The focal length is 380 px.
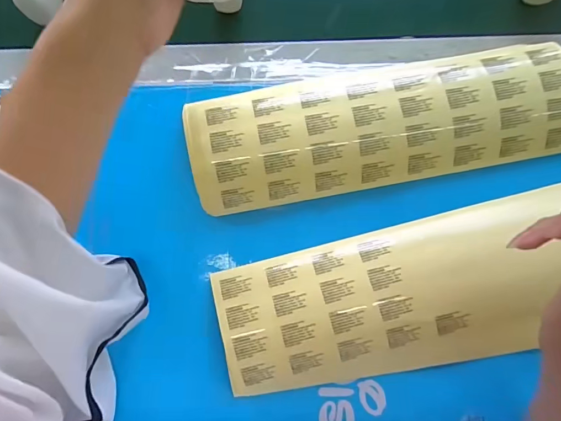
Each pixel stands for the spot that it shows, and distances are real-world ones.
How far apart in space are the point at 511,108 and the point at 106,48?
0.297 meters

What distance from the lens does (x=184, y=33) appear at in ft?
1.178

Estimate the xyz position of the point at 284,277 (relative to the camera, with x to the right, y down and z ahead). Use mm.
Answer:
(3, 53, 301)

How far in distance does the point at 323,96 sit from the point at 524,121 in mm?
160

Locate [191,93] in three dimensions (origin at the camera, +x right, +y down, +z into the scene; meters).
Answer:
(-0.078, -0.102, 0.325)

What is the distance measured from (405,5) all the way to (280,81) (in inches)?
5.89

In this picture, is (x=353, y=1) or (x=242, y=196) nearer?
(x=242, y=196)

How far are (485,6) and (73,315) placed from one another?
17.19 inches

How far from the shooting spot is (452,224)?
1.012ft

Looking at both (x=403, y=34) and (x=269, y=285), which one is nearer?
(x=269, y=285)

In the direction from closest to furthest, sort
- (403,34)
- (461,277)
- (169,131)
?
(461,277) → (169,131) → (403,34)

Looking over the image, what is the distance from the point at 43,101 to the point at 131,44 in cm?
5.6

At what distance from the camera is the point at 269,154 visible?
294 mm

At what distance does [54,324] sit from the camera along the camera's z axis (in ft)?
0.714

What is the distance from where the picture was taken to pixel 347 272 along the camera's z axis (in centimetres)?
29.8

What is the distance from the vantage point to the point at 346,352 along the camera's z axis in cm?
29.0

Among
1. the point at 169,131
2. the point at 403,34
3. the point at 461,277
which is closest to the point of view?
the point at 461,277

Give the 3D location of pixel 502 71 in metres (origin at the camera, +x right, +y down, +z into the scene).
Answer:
(0.175, -0.111, 0.316)

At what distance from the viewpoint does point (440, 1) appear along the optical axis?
37.3 centimetres

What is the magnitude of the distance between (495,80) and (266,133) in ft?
0.615

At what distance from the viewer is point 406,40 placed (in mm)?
363

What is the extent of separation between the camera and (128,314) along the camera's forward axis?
0.897 feet

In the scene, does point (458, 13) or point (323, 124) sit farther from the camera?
point (458, 13)
